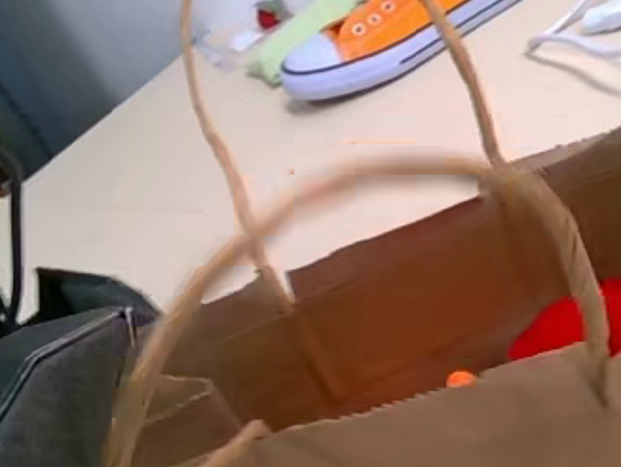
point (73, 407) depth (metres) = 0.081
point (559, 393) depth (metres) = 0.148
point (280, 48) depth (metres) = 0.832
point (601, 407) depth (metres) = 0.148
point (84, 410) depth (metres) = 0.084
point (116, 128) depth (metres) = 0.935
